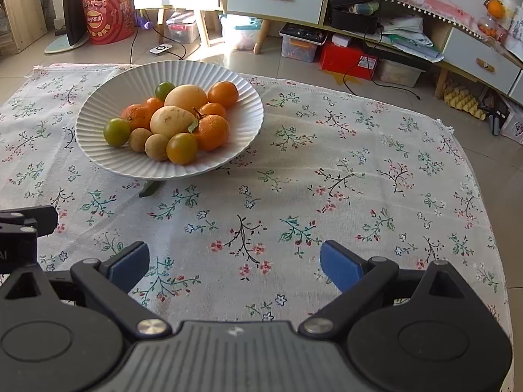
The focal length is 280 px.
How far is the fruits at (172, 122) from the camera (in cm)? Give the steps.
True span ≈ 3.4 cm
Endpoints: (169, 138), (177, 106)
Apparent span = √((177 − 169)² + (138 − 106)²) = 33 px
Depth = focal length × true span ÷ apparent span = 280 × 3.4 ÷ 33 = 28.8 cm
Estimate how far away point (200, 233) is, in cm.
24.5
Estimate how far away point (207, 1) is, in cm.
96.9
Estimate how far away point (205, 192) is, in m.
0.27
